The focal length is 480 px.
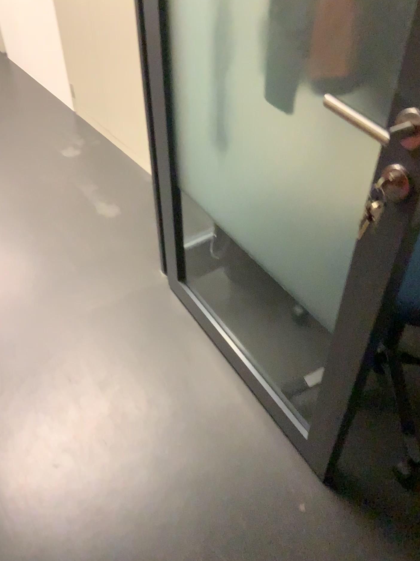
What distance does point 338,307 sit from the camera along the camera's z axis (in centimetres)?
97

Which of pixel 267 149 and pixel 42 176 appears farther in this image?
pixel 42 176

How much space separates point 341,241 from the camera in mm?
925

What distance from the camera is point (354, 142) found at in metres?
0.80

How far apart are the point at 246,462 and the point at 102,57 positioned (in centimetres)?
208

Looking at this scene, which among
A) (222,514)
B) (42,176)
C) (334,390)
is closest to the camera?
(334,390)

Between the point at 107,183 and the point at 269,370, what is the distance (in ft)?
4.69

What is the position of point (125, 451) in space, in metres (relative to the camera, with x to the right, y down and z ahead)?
(-0.25, 0.50, 1.42)

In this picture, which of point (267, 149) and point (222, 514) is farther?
point (222, 514)

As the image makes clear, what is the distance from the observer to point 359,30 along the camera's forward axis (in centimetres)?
73

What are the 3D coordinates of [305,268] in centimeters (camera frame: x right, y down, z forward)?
(21, -3, 106)

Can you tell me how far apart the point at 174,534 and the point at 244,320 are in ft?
2.56

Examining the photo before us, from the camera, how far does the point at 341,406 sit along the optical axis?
110 cm

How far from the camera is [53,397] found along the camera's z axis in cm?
156

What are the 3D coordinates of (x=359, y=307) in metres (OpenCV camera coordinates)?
(0.29, 0.05, 0.92)

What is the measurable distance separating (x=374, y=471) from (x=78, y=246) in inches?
57.8

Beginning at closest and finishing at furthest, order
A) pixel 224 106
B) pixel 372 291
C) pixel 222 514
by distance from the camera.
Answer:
pixel 372 291 < pixel 224 106 < pixel 222 514

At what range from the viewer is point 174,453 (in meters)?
1.41

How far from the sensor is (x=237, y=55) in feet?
3.27

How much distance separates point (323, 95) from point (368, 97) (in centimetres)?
8

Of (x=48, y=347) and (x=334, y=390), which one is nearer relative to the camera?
(x=334, y=390)

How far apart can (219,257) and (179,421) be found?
2.15 feet

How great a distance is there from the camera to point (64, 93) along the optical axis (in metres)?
3.30
